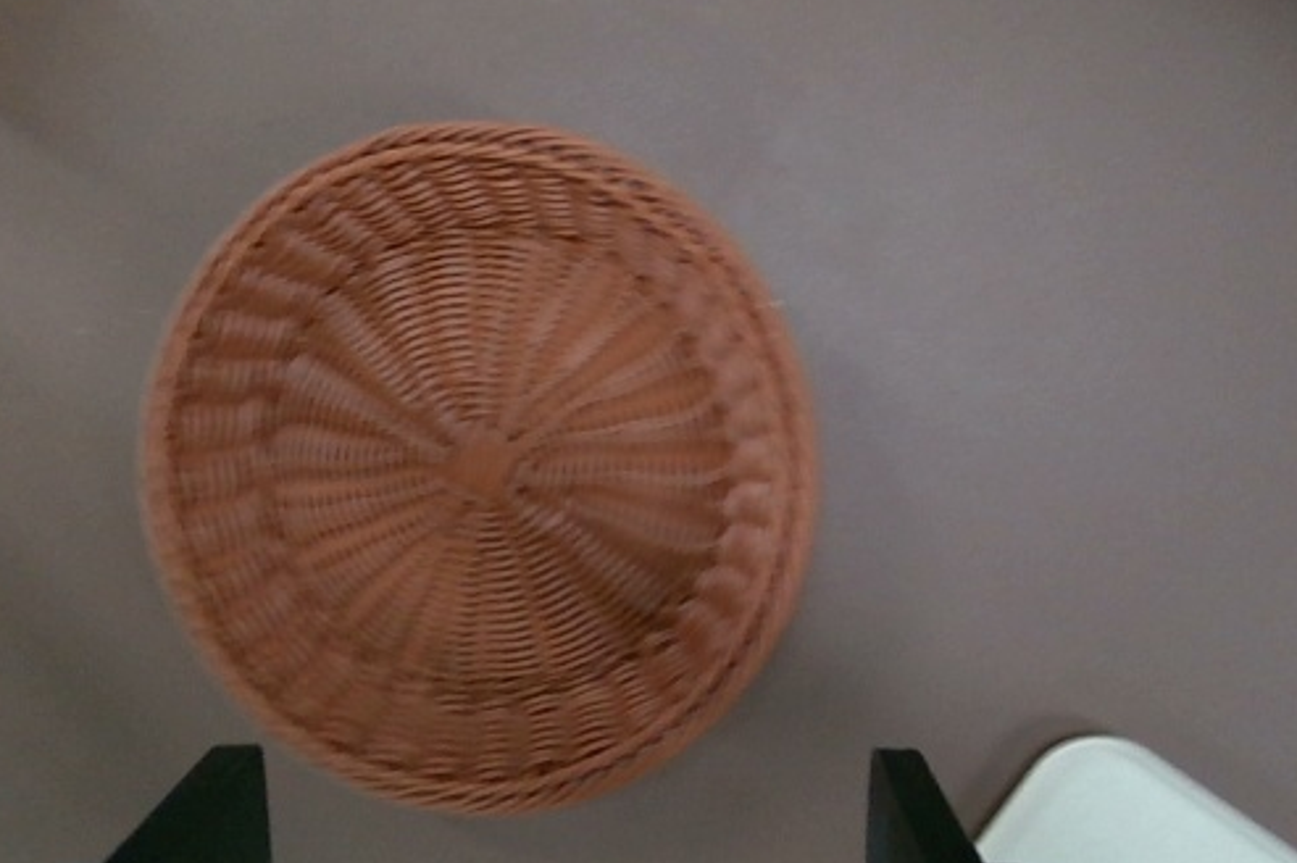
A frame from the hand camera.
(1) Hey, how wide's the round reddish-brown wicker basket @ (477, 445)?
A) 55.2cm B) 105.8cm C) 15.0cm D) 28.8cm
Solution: D
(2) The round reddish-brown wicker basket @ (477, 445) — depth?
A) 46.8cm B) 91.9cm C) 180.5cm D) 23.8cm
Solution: A
